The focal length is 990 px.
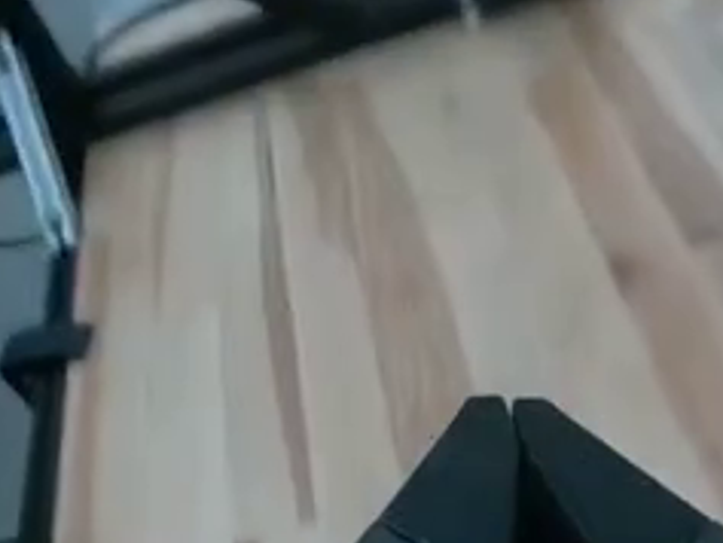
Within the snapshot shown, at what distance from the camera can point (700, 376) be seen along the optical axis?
46.7 centimetres

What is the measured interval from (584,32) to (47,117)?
0.391m

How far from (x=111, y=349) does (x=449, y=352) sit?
0.702ft

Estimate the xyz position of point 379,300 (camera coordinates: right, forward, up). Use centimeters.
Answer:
(1.1, 56.6, -1.6)

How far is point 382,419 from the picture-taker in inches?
20.03

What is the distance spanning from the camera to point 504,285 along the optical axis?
0.544m

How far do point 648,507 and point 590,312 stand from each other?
0.449m

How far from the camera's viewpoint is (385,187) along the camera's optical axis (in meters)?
0.631

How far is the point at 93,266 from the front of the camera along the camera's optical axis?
66.8cm

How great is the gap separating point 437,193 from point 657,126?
5.47 inches

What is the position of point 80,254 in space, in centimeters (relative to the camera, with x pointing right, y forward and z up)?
(-18.9, 68.1, 1.1)

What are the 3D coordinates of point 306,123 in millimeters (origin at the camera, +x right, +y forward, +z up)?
(-38, 704, 104)

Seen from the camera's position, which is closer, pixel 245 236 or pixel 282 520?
pixel 282 520

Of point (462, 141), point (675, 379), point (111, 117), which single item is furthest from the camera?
point (111, 117)

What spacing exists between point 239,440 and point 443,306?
0.431 feet

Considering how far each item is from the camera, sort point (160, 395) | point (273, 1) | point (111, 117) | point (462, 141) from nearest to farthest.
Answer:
1. point (160, 395)
2. point (462, 141)
3. point (273, 1)
4. point (111, 117)

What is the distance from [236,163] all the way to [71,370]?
0.185 metres

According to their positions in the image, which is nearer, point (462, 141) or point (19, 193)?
point (462, 141)

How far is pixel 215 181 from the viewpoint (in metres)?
0.690

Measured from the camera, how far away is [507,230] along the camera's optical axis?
1.878 feet

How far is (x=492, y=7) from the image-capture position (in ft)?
2.373

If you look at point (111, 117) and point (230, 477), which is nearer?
point (230, 477)

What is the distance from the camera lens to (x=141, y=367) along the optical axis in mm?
589
